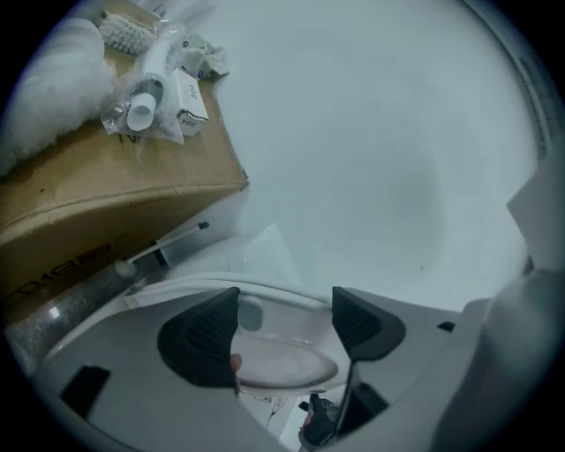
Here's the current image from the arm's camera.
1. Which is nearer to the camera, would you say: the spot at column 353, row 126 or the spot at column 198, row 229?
the spot at column 353, row 126
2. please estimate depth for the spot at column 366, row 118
about 219mm
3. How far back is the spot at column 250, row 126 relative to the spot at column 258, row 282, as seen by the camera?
about 183mm
